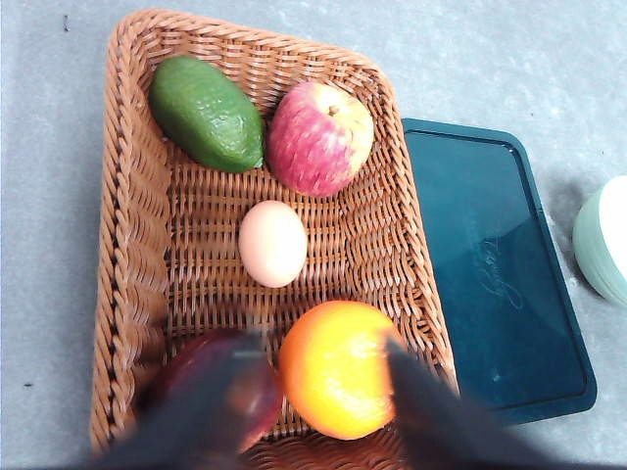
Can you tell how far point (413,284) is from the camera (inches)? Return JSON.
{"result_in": 11.6}
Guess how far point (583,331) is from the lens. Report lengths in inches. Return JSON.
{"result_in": 16.5}
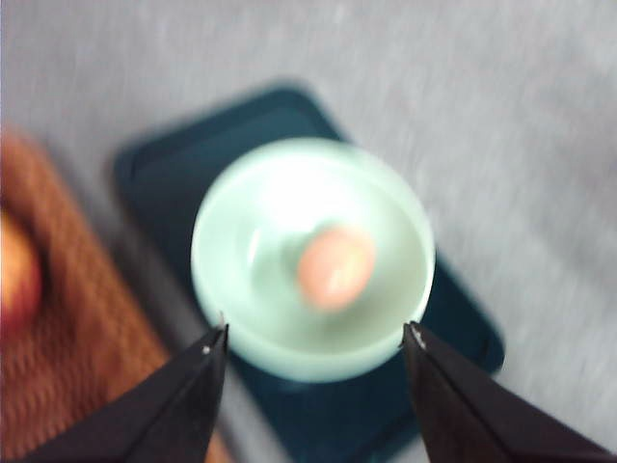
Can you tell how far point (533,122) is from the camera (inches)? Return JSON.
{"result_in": 15.7}
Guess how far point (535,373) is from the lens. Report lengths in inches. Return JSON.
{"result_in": 12.1}
